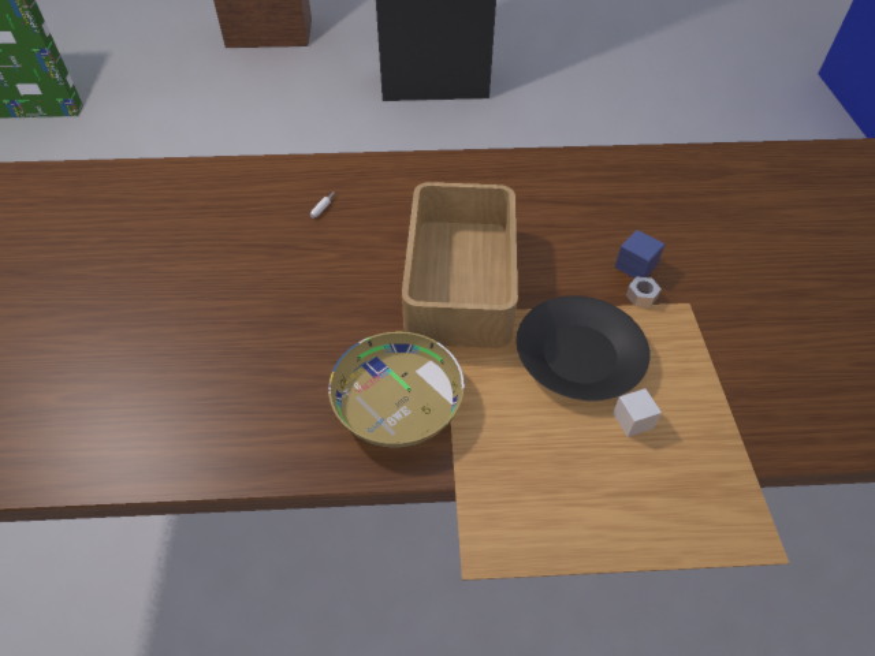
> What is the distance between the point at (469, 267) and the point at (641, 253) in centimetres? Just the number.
20.5
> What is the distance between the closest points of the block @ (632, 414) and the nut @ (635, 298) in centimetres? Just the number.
13.9
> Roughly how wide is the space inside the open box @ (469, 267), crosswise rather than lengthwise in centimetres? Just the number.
11.0
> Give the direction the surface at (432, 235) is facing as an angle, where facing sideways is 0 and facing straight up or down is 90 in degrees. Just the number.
90
